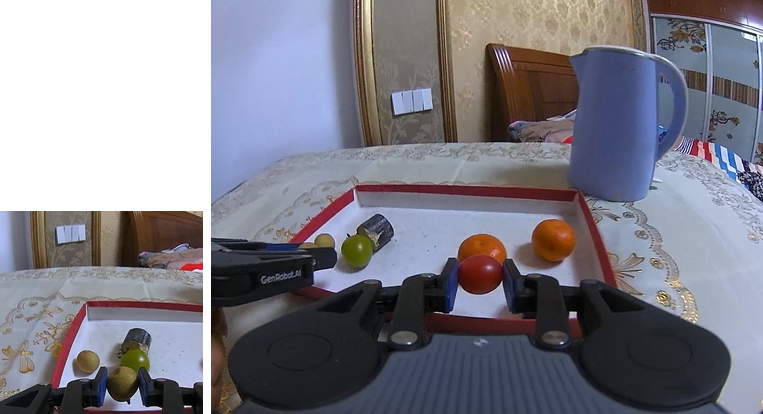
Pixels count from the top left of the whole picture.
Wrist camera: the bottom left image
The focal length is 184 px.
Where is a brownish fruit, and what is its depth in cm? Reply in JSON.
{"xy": [122, 386], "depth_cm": 12.7}
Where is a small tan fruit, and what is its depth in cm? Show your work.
Location: (88, 361)
Opposite edges: (79, 369), (95, 353)
Size in the image = √((95 - 79)² + (369 - 353)²) = 23 px
Real size ≈ 2.7 cm
Depth = focal length × real size / size in the image = 184 × 2.7 / 23 = 21.6 cm
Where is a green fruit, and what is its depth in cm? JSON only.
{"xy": [135, 359], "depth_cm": 19.9}
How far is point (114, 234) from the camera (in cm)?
110.5
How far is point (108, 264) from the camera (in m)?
1.174
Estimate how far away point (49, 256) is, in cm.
82.7
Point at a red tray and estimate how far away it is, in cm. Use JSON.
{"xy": [69, 333], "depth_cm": 23.0}
